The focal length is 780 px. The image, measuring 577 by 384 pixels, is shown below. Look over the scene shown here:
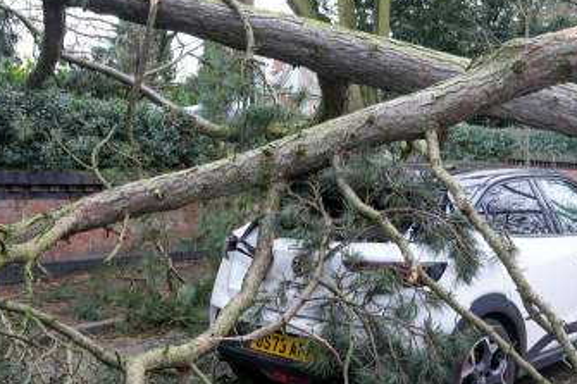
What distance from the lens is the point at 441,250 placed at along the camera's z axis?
3.80 metres

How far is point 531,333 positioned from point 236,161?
1.96m

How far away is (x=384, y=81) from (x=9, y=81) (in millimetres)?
7115

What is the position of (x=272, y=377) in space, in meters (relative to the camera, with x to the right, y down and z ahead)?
(-0.07, 0.97, 4.09)

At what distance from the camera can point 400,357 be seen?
3.63 metres

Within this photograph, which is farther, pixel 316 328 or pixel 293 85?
pixel 293 85

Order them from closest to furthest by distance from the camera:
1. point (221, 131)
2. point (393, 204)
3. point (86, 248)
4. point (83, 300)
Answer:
point (393, 204)
point (221, 131)
point (83, 300)
point (86, 248)

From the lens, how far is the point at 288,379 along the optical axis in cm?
399

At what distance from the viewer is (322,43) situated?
577cm

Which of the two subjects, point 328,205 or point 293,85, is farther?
point 293,85

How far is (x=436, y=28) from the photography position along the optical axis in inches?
647

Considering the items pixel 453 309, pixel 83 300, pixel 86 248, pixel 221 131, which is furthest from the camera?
pixel 86 248

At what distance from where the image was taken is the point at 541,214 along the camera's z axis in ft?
15.6

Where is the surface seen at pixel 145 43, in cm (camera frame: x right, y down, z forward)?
(-100, -105, 567)

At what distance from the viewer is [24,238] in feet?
13.2

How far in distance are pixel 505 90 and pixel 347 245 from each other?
45.9 inches

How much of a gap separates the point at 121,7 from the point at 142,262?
220 centimetres

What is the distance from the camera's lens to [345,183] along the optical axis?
13.0 feet

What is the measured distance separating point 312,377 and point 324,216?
804 mm

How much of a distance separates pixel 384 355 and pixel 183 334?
3.13 m

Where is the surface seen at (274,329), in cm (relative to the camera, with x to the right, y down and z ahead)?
(-5, 60, 343)

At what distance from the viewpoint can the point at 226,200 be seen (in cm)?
567

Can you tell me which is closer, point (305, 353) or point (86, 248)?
point (305, 353)
